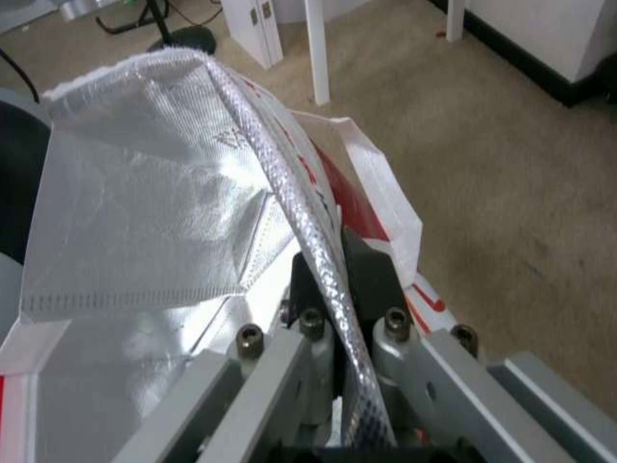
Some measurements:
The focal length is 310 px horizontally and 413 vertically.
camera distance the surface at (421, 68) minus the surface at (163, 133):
36.3 inches.
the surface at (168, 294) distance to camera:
8.7 inches.
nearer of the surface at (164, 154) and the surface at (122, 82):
The surface at (122, 82).
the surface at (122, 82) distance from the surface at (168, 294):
4.6 inches.
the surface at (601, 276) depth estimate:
24.9 inches.
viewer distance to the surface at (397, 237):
7.5 inches.
